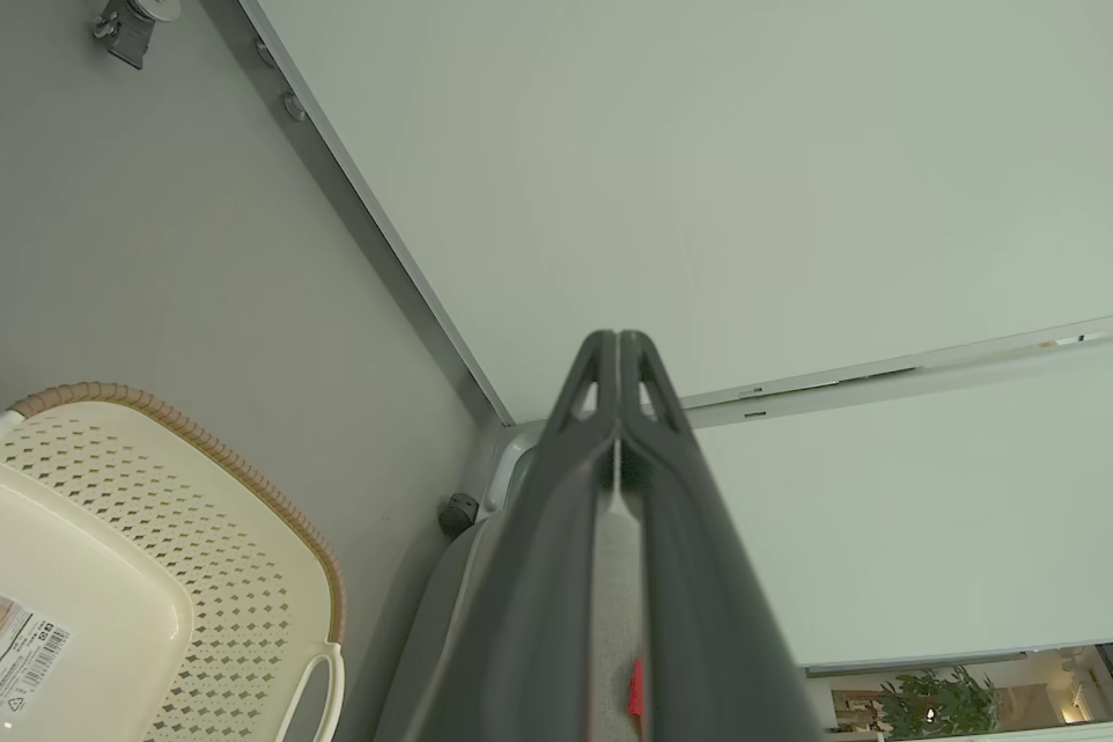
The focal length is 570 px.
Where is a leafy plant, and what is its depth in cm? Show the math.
Pixel: (923, 705)
Opposite edges: (881, 707), (997, 697)
Apparent span = √((997 − 881)² + (707 − 697)²) = 116 px
Actual span ≈ 84.2 cm
Distance from the camera = focal length × actual span / apparent span = 570 × 84.2 / 116 = 413.7 cm
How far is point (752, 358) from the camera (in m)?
0.857
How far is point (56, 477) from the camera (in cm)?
37.9
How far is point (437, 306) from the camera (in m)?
0.839
